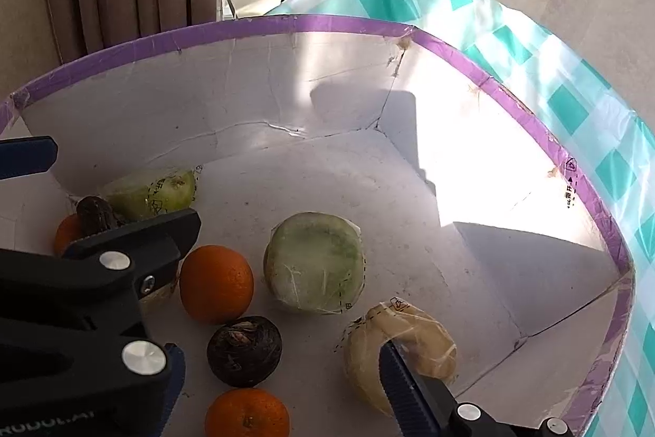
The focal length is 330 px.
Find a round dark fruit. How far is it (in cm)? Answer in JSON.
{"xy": [245, 350], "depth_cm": 15.9}
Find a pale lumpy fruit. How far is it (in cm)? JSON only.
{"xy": [430, 346], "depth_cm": 15.8}
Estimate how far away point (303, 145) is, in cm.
26.9
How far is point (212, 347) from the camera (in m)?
0.162
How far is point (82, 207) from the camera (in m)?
0.160
